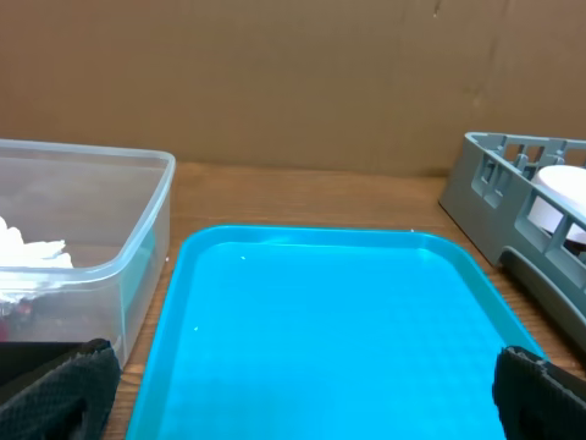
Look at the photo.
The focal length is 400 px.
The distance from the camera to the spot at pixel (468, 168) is 19.8in.
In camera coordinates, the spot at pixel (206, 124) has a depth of 23.9in.
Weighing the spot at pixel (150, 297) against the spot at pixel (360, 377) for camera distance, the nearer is the spot at pixel (360, 377).
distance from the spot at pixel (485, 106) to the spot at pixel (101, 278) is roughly 23.6in
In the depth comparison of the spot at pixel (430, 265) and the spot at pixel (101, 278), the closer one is the spot at pixel (101, 278).
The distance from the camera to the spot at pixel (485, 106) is 23.9in.
